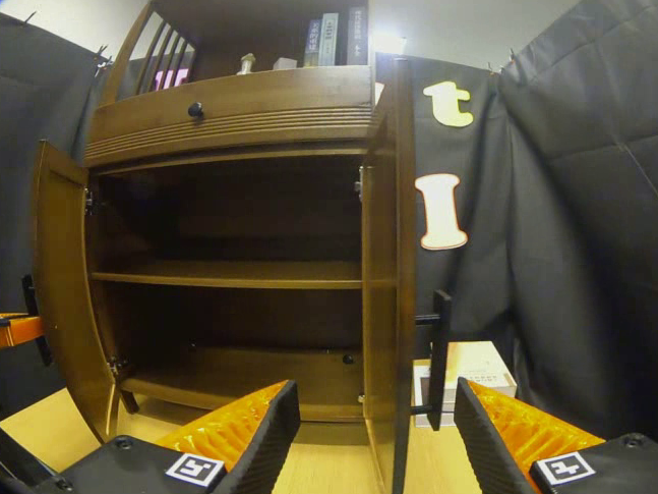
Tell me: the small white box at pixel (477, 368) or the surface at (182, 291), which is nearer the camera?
small white box at pixel (477, 368)
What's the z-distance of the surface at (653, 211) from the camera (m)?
0.410
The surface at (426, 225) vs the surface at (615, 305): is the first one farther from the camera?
yes
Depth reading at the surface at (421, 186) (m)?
1.188
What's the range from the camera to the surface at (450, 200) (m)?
1.172
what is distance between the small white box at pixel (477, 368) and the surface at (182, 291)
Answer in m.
0.814
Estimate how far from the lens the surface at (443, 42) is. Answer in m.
1.227
